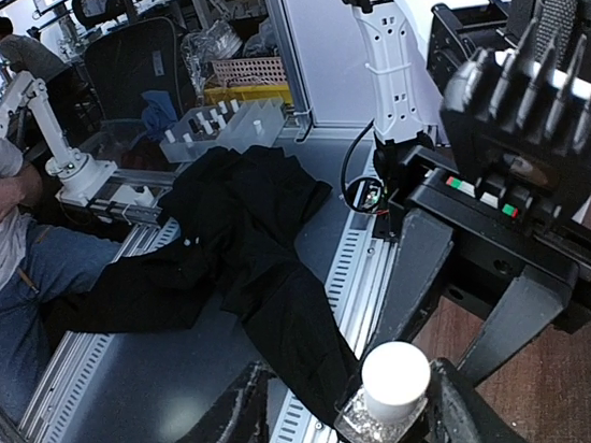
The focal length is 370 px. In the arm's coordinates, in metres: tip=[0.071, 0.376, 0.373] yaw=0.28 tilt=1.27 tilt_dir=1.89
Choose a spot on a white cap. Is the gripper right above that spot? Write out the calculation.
White cap: at (395, 373)
Spot straight below the gripper: (355, 393)
Error right in the picture: about 0.013 m
Error up in the picture: about -0.006 m (measured parallel to the ground, though from here the point appears above the landing spot)
Picture right, in the arm's axes = (cos(yaw), sin(yaw)) = (cos(0.28), sin(0.28)) = (0.961, 0.276)
Picture up, in the arm's axes = (-sin(yaw), cos(yaw)) = (-0.276, 0.961)
Move = error right * picture right + error up * picture up = 0.013 * (0.961, 0.276) + (-0.006) * (-0.276, 0.961) = (0.014, -0.002) m
New position = tip + move = (0.071, 0.376) + (0.014, -0.002) = (0.085, 0.374) m
Length of the move = sqrt(0.014^2 + (-0.002)^2) = 0.014 m
Lined up (within 0.02 m)? 0.014 < 0.02, so yes
